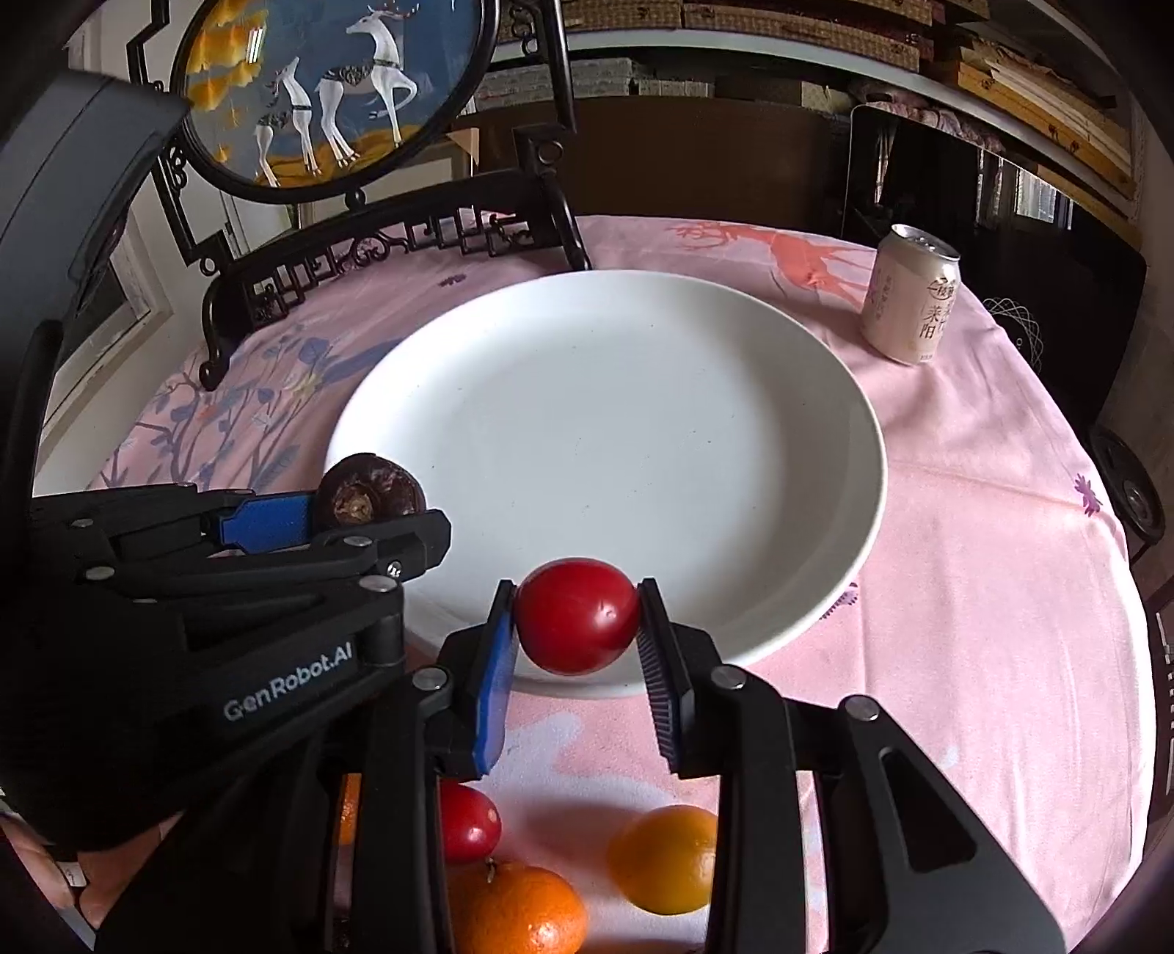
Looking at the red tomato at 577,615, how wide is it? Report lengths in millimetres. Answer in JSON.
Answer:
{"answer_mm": 30}
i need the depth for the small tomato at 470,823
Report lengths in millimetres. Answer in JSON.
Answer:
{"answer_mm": 99}
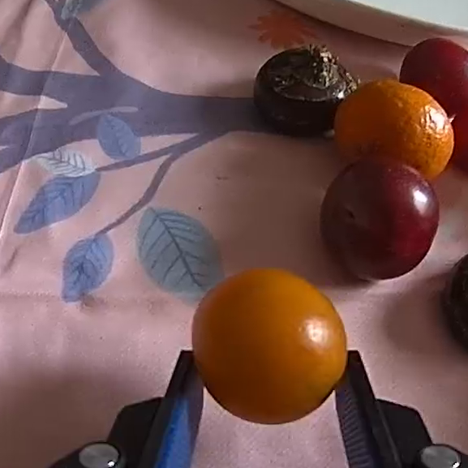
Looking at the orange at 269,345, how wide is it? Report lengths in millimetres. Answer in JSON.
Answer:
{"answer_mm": 33}
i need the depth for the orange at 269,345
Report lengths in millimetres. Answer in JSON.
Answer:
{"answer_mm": 100}
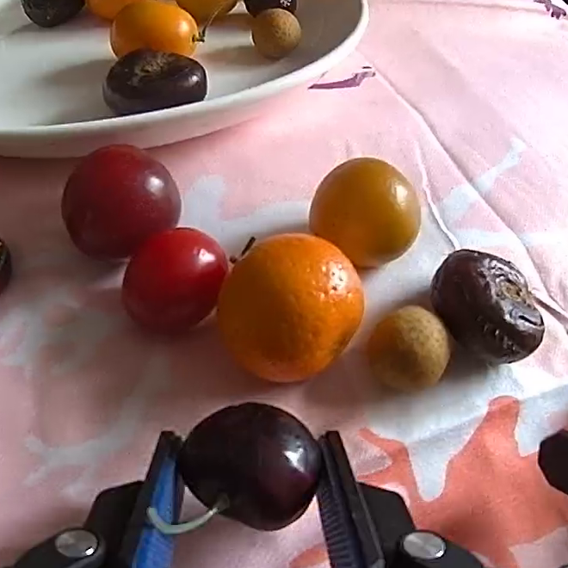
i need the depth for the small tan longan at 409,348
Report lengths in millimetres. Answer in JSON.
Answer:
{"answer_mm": 139}
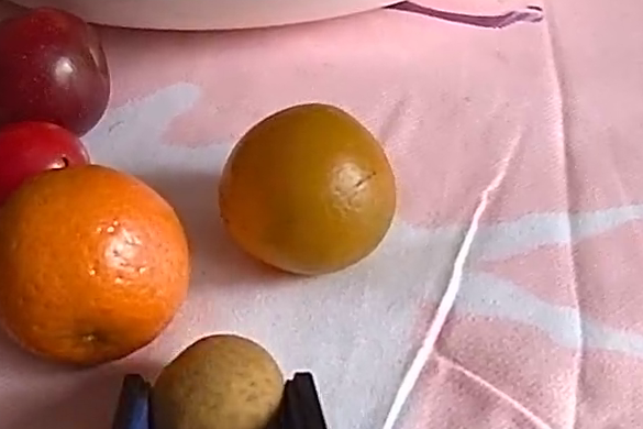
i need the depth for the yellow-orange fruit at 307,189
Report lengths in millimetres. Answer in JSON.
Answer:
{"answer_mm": 132}
